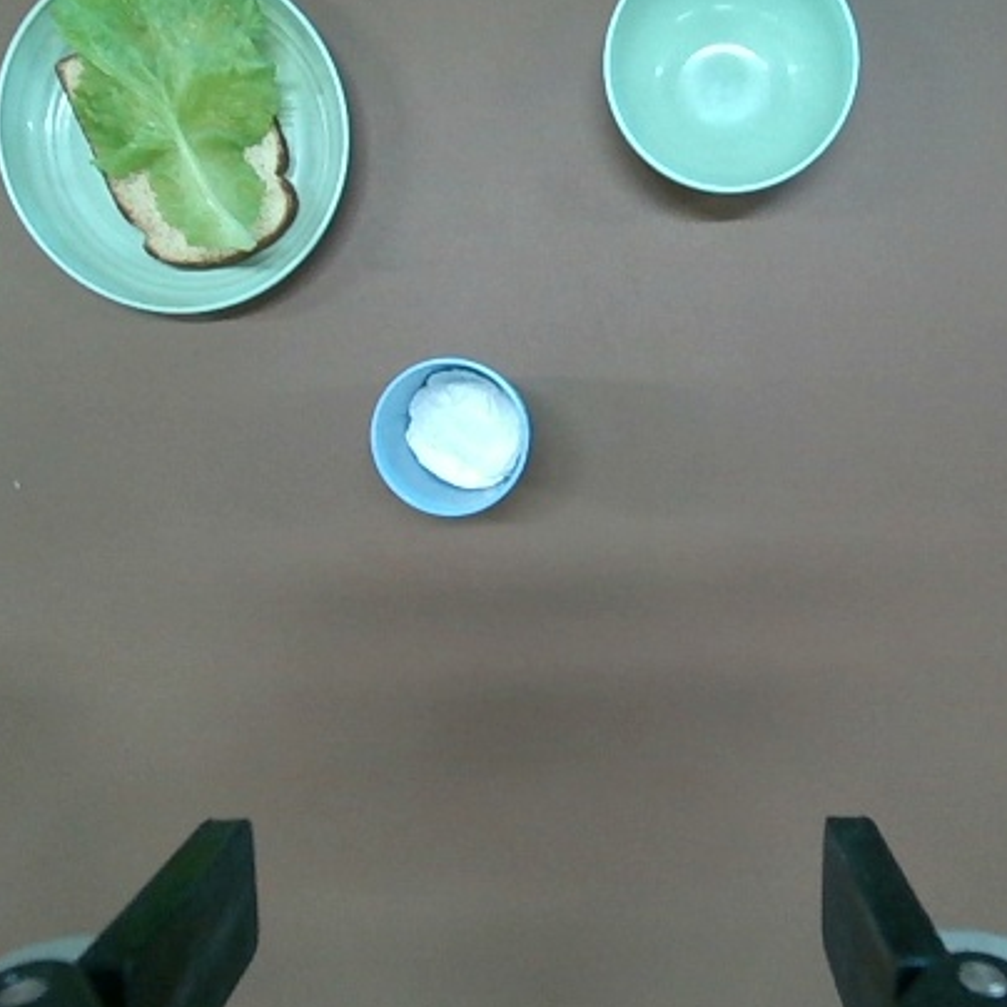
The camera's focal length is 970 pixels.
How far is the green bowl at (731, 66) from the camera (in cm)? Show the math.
Physical size ≈ 13.6 cm
Edges: (604, 61), (861, 61)
Size in pixels = 861 - 604 = 257 px
Depth = focal length · physical size / size in pixels = 970 · 13.6 / 257 = 51.3 cm
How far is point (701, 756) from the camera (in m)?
0.61
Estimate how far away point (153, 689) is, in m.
0.60
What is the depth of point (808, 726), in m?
0.60
